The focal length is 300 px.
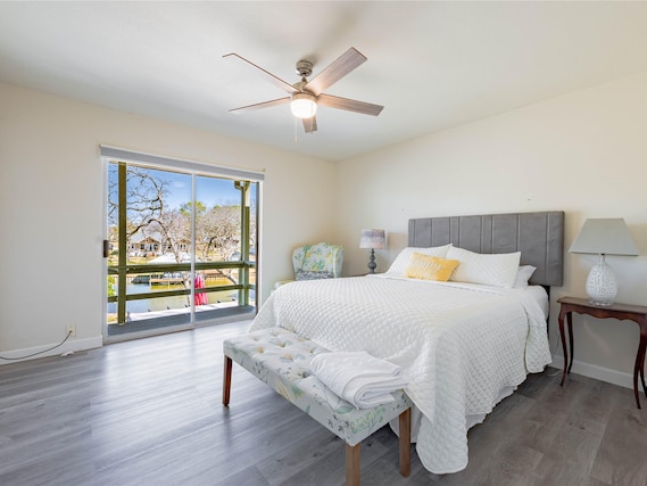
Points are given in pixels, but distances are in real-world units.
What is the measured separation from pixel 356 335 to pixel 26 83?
11.8 feet

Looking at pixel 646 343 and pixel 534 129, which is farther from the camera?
pixel 534 129

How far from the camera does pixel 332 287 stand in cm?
261

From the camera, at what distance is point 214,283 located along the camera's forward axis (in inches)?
191

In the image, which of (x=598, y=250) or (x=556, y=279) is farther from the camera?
(x=556, y=279)

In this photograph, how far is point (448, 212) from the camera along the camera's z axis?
3599mm

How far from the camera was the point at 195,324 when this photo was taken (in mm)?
3938

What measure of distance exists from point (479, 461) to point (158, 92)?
3695mm

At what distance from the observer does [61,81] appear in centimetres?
269

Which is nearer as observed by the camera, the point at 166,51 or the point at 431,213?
the point at 166,51

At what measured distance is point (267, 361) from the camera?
68.5 inches

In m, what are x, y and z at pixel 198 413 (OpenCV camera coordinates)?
(-0.82, 1.12, 2.00)

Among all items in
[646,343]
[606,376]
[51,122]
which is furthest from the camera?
[51,122]

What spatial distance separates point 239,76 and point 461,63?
176 cm

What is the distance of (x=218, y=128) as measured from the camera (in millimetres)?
3752

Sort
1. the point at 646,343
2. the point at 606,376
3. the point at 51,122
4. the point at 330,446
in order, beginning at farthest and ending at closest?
the point at 51,122, the point at 606,376, the point at 646,343, the point at 330,446

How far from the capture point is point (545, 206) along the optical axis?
2.84 metres

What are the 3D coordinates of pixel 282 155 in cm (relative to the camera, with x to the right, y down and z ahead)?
(-62, -134, 461)

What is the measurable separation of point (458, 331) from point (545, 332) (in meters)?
1.19

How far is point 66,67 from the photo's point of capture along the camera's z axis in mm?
2456

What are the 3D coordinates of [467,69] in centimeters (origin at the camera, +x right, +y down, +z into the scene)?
(114, -136, 235)

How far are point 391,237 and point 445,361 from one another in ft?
9.61

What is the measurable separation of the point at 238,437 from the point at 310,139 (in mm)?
3468
